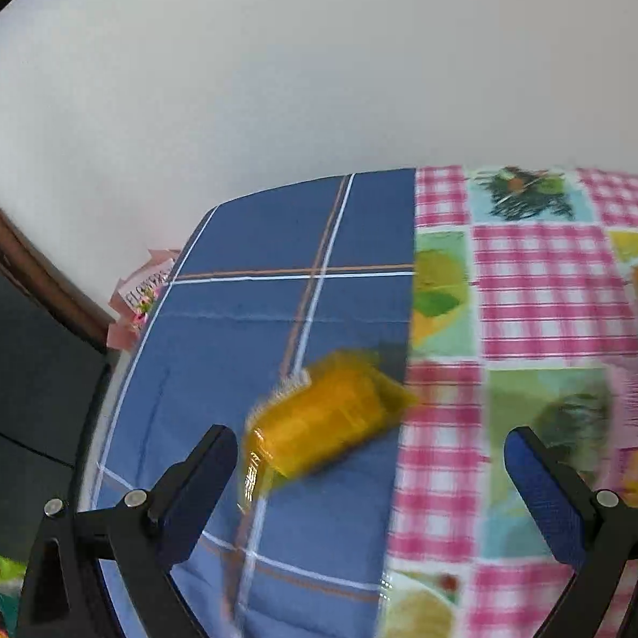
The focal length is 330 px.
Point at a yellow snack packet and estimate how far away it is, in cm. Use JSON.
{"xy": [321, 424], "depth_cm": 16.7}
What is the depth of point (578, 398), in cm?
17.4
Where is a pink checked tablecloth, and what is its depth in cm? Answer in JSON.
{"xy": [547, 288], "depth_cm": 21.5}
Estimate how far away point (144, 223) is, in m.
0.49
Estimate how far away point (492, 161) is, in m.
0.30
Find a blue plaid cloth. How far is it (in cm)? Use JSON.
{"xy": [273, 235], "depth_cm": 32.6}
